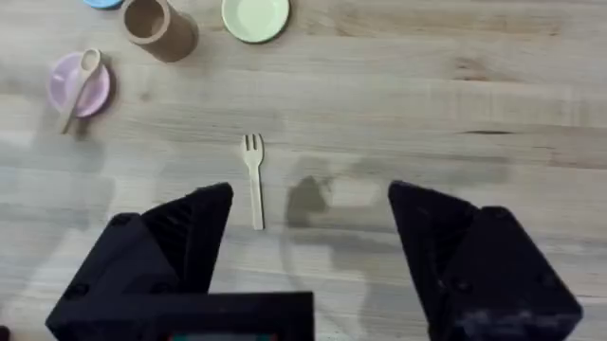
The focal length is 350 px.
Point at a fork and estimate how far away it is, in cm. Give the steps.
Pixel: (253, 175)
Edge pixels: (252, 133), (253, 227)
Apparent size = √((253 - 252)² + (227 - 133)²) = 94 px
Physical size ≈ 10.9 cm
Depth = focal length · physical size / apparent size = 350 · 10.9 / 94 = 40.6 cm
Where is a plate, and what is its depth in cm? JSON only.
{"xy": [96, 95], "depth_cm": 42.0}
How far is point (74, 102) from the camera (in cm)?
41.1
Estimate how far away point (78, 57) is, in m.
0.426
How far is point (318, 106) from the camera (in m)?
0.405
